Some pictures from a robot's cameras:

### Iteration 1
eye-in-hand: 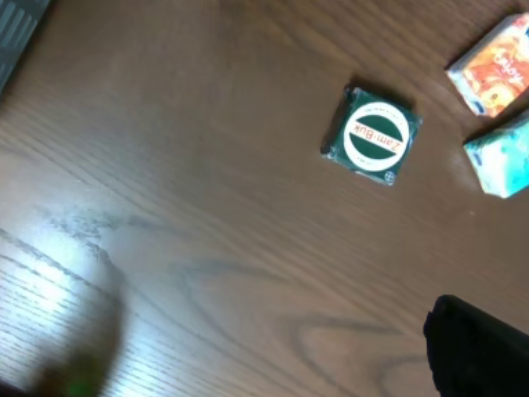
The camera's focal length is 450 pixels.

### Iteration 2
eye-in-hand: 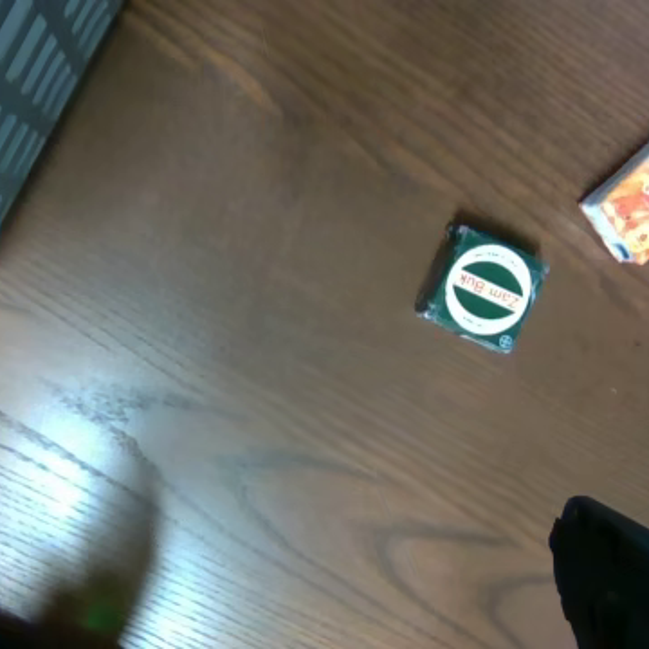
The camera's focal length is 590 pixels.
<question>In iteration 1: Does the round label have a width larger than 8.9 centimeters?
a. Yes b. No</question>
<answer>b</answer>
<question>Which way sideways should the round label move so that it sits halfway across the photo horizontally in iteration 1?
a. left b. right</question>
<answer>a</answer>
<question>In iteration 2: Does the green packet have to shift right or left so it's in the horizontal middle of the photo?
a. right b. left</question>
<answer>b</answer>
